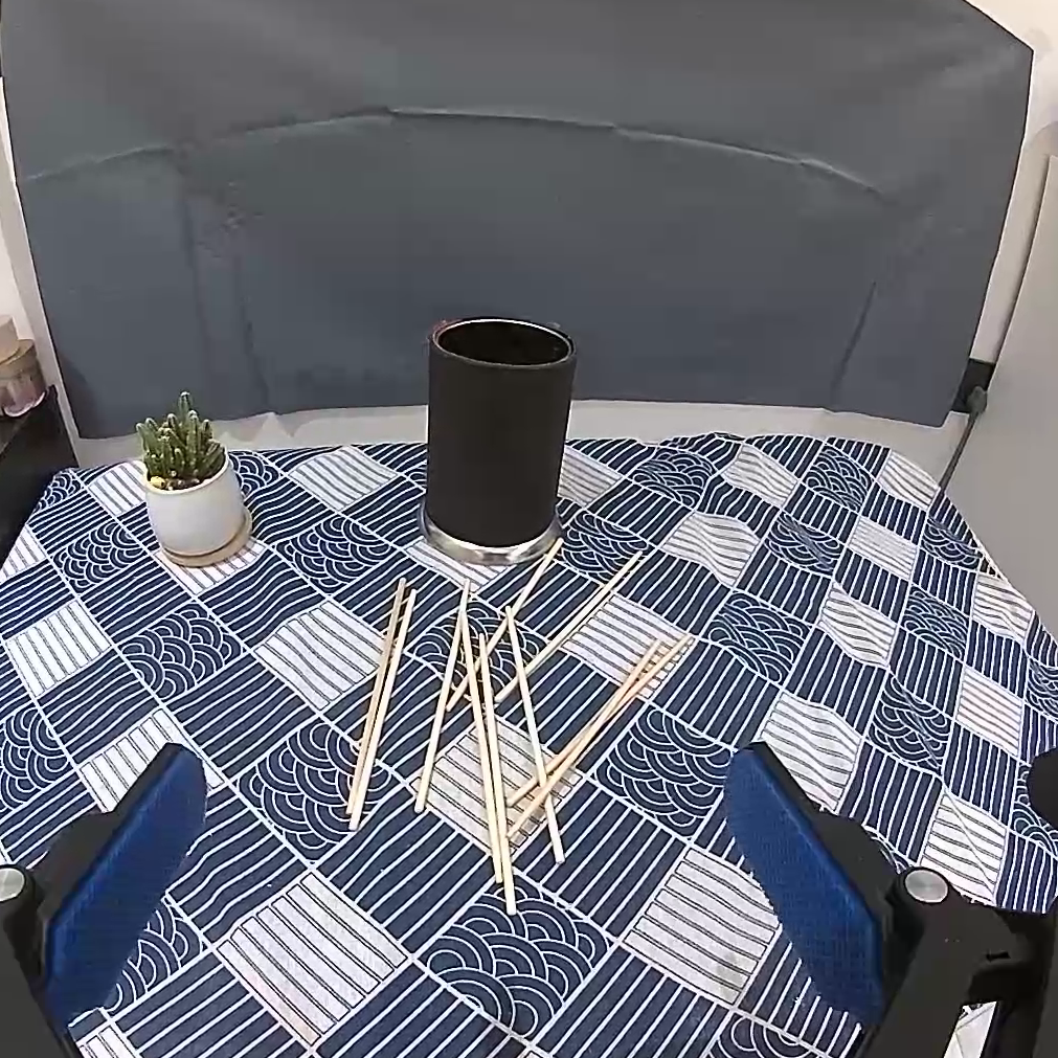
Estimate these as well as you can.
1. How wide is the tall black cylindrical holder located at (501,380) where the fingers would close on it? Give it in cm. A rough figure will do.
Around 10 cm across.
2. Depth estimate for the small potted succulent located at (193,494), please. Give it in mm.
Maybe 443 mm.
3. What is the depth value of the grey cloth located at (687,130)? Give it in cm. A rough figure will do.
Its depth is about 49 cm.
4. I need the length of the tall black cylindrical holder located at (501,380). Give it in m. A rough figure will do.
That's around 0.19 m.
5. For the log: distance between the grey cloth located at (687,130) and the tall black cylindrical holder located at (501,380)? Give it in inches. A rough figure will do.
That's roughly 14 in.
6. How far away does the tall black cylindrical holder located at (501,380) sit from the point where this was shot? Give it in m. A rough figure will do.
About 0.41 m.
